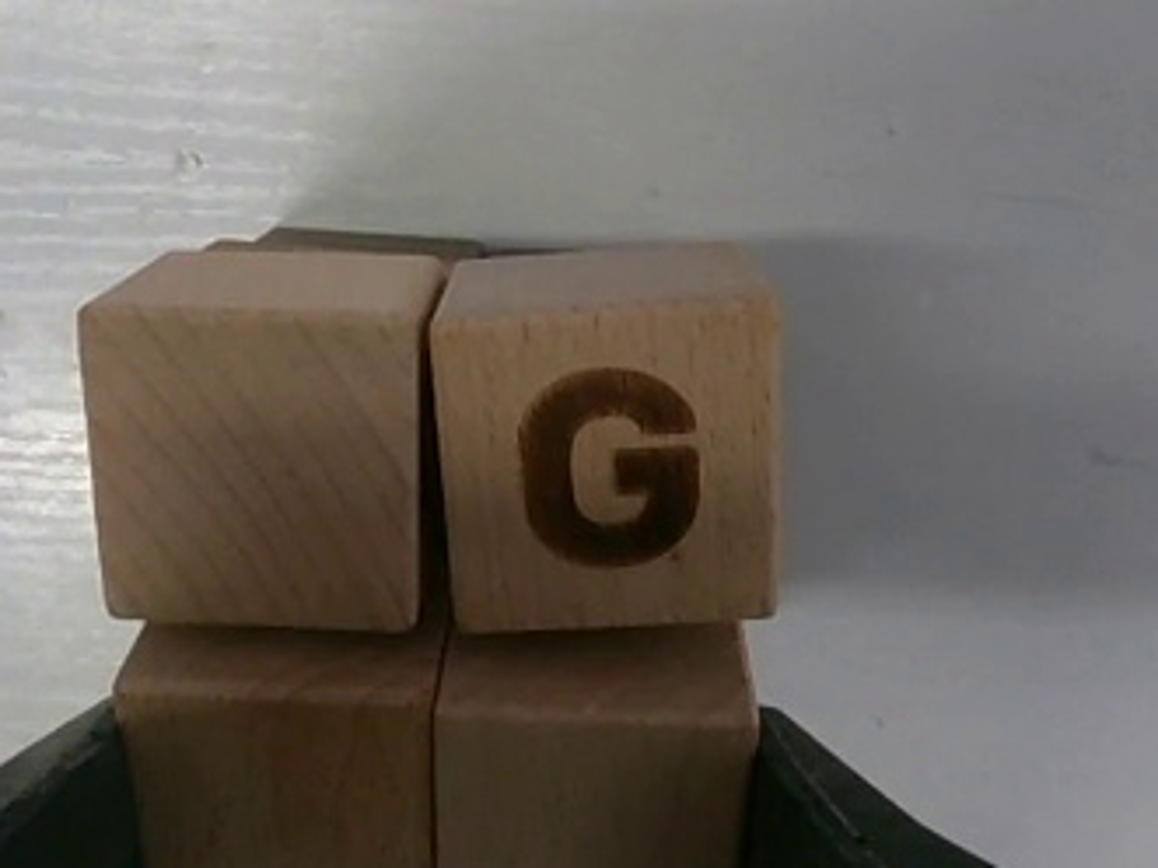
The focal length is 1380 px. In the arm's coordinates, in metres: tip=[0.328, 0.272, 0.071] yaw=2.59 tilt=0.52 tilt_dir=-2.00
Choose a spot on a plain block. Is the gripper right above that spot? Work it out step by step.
Plain block: pixel (260, 435)
Going straight down, the gripper lands at: (439, 738)
Offset right in the picture ≈ -0.013 m
Offset up in the picture ≈ 0.038 m
Picture right, in the arm's axes = (cos(yaw), sin(yaw)) = (cos(2.59), sin(2.59)) = (-0.852, 0.524)
Picture up, in the arm's axes = (-sin(yaw), cos(yaw)) = (-0.524, -0.852)
Move = offset right × picture right + offset up × picture up = -0.013 × (-0.852, 0.524) + 0.038 × (-0.524, -0.852) = (-0.009, -0.039) m
Target = tip + move = (0.328, 0.272) + (-0.009, -0.039) = (0.319, 0.233) m
Length of the move = √((-0.009)² + (-0.039)²) = 0.040 m
Lined up (within 0.02 m)? 0.040 ≥ 0.02, so no
